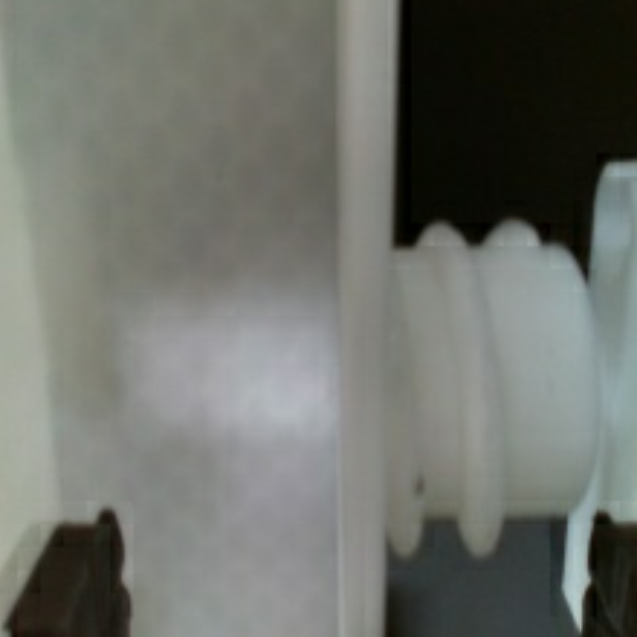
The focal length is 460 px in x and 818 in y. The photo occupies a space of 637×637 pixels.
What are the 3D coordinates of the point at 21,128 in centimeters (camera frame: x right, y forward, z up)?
(-5.4, 8.3, 1.9)

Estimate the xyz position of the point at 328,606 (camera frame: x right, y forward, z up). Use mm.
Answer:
(2, 105, -37)

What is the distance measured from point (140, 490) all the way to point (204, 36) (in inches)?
2.15

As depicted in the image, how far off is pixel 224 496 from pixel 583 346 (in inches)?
2.80

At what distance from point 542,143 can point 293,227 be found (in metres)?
0.047

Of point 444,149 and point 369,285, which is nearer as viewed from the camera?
point 369,285

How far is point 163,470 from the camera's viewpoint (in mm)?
97

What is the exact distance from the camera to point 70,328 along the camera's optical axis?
0.090 metres

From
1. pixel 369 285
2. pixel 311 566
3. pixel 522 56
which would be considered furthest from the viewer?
pixel 311 566

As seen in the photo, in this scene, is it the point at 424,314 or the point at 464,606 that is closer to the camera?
the point at 424,314

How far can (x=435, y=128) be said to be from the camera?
84mm

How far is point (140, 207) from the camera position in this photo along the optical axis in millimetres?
86

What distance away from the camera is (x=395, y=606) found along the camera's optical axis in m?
0.105

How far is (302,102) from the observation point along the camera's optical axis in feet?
0.271

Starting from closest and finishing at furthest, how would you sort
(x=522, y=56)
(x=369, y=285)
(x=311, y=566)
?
1. (x=369, y=285)
2. (x=522, y=56)
3. (x=311, y=566)

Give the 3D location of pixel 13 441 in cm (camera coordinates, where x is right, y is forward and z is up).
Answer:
(-6.3, 9.5, -1.4)

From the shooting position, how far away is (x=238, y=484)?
0.322ft

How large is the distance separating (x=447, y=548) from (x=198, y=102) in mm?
74

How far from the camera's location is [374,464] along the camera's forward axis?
0.046 meters

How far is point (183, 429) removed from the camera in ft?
0.313

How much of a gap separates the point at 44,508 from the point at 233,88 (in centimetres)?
6.4

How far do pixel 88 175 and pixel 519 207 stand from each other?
81 millimetres
